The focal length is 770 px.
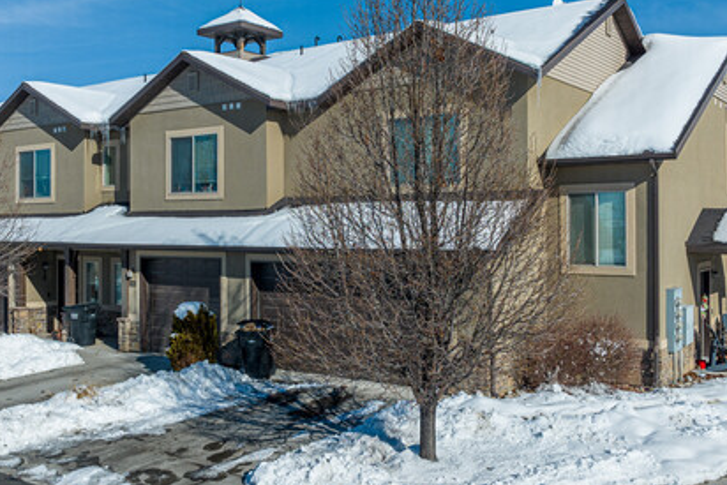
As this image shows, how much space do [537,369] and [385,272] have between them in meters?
6.36

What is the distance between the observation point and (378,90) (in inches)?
378

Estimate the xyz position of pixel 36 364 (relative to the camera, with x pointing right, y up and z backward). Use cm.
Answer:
(-719, -267, -1684)

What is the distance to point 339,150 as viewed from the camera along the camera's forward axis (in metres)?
9.79

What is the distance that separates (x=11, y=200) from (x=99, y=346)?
6.17 metres

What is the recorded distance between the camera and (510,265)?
9.47m

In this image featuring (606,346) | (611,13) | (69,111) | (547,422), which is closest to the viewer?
(547,422)

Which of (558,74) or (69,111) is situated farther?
(69,111)

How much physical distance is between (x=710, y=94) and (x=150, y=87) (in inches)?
511

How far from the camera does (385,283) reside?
9.34 meters

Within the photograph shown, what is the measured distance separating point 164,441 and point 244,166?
825cm

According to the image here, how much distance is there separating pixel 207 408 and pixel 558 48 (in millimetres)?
9603

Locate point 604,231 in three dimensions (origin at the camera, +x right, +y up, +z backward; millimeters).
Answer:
(4763, 224, -15609)

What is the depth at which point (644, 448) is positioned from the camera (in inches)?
414

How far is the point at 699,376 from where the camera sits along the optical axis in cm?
1635

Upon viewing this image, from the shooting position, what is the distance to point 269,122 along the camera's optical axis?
17.8 m

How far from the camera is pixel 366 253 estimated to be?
31.1 ft

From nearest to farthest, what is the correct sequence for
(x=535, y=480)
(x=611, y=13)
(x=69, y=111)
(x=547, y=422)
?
(x=535, y=480)
(x=547, y=422)
(x=611, y=13)
(x=69, y=111)

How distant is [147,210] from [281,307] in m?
5.39

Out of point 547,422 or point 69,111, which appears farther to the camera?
point 69,111

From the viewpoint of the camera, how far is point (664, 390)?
14342mm

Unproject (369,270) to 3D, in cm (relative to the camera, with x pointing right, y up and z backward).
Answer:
(7, -33, -938)

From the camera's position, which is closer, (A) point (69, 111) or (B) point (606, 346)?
(B) point (606, 346)
